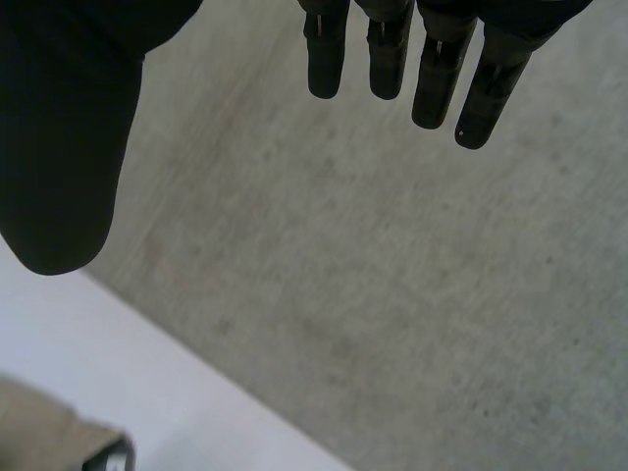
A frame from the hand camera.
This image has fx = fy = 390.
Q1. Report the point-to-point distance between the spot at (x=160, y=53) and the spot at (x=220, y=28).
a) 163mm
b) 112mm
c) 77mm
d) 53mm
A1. b

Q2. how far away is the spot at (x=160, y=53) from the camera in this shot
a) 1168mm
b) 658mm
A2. b

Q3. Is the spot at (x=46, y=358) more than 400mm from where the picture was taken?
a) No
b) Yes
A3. b

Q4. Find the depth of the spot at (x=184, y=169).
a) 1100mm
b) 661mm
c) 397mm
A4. b

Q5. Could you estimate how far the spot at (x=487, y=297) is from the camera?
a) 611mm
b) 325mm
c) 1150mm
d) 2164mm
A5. a

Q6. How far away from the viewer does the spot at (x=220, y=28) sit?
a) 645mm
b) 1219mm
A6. a

